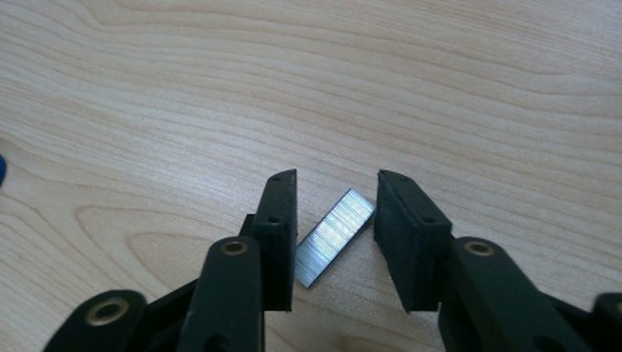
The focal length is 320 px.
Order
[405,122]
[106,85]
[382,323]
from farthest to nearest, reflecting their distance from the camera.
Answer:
[106,85] > [405,122] > [382,323]

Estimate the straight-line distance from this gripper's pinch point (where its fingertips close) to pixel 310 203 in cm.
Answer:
1.3

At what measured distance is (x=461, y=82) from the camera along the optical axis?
0.435 ft

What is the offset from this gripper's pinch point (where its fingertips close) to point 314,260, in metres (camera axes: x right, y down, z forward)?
(-0.007, 0.021, -0.007)

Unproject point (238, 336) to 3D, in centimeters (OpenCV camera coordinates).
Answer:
(-1.1, 2.4, 4.8)

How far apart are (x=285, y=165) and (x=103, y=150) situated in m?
0.083

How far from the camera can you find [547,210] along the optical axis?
0.360 ft

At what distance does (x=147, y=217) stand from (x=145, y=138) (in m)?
0.037

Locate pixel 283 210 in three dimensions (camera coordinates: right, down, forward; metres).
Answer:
(-0.006, 0.008, 0.075)

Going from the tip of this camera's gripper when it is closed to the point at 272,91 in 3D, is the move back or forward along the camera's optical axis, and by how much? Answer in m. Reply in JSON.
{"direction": "forward", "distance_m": 0.030}

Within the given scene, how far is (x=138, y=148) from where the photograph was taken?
0.139m

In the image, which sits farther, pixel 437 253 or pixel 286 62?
pixel 286 62

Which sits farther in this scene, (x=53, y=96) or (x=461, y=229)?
(x=53, y=96)

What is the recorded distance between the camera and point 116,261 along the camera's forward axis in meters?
0.121

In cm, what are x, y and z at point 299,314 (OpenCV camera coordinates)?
(-0.3, 4.6, 10.6)

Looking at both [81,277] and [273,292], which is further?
[81,277]

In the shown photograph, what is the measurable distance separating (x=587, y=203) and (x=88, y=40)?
0.236 metres

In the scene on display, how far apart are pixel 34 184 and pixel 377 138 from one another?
0.149 metres

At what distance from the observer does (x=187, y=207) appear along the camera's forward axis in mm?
126

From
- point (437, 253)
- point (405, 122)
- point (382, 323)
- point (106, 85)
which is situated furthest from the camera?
point (106, 85)

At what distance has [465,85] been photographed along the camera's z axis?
0.433 feet

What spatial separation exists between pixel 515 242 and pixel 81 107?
193mm

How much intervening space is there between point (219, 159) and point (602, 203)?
0.141 meters

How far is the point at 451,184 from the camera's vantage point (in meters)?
0.117

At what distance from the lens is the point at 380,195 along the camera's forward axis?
9.9cm

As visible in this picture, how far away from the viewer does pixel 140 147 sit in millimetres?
139

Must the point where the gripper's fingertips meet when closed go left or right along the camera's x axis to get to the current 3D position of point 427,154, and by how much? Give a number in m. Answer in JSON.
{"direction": "right", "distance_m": 0.036}
